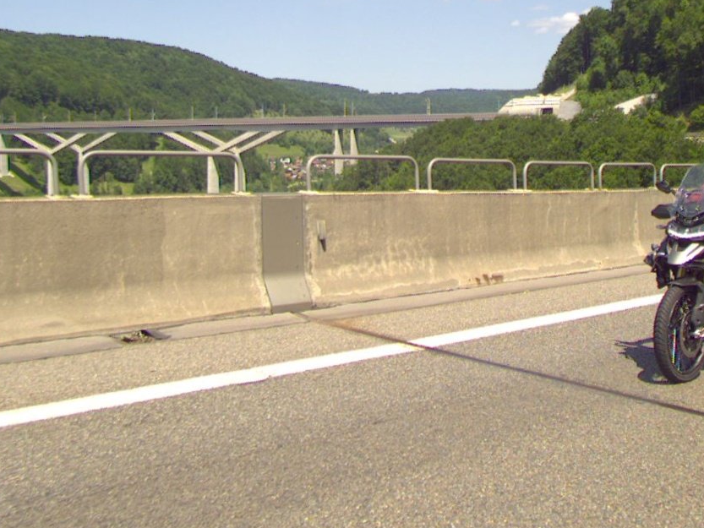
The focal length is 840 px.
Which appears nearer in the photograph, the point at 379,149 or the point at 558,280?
the point at 379,149

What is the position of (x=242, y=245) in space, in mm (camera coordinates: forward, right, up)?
(8501, -1101, 191)

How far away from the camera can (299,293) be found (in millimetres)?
8803

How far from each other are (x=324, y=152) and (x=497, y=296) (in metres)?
2.48

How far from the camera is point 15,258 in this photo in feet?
23.4

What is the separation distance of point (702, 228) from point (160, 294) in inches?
186

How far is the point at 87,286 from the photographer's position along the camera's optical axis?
7518 mm

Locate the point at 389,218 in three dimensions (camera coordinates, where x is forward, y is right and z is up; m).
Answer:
(9.73, 0.43, 0.51)

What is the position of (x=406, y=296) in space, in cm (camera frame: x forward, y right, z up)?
(929, 61, -34)

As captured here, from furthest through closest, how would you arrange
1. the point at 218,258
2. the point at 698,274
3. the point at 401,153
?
the point at 401,153 > the point at 218,258 > the point at 698,274

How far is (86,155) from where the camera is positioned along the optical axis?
7.52 m

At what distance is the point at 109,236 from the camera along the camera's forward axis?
24.9 ft

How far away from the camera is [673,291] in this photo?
5.94 metres

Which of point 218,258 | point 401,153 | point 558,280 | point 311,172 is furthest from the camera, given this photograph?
point 558,280

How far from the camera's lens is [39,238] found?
724 centimetres

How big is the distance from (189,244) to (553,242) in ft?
18.5

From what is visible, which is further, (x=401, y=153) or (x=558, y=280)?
(x=558, y=280)

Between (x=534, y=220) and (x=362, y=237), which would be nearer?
(x=362, y=237)

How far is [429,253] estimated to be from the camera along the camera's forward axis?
10.1 m

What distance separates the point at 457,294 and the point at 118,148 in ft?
13.5

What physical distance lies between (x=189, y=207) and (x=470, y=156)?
410 cm

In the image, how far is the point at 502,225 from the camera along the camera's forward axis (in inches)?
433

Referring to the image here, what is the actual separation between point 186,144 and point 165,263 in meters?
1.10
